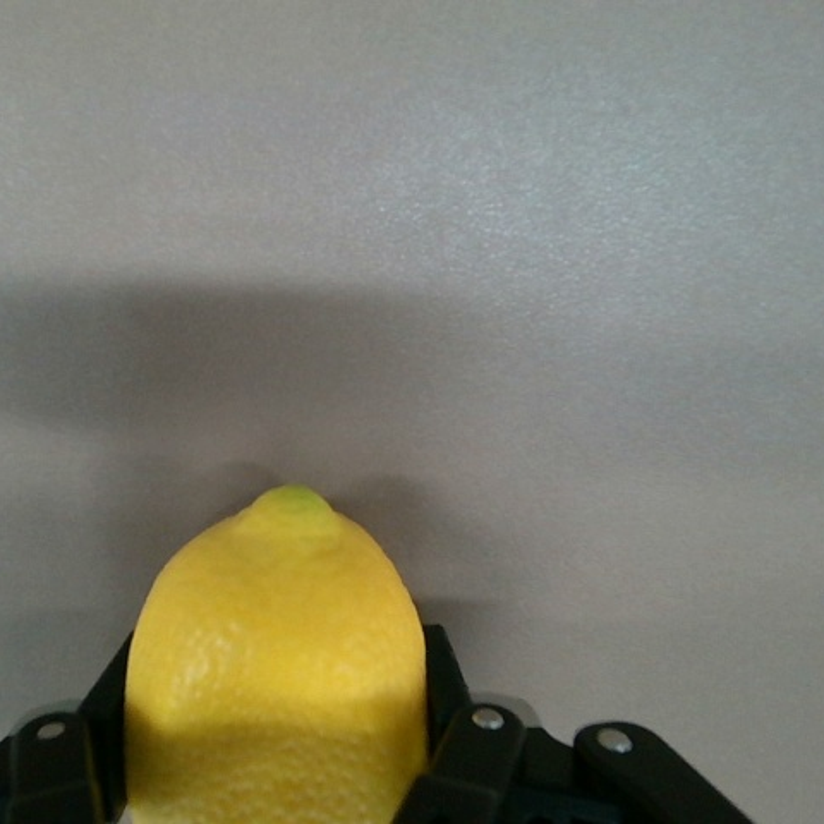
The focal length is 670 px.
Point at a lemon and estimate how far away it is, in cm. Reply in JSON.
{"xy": [275, 687], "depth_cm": 11.3}
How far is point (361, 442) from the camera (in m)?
0.153
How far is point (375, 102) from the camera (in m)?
0.137
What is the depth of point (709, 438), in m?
0.149
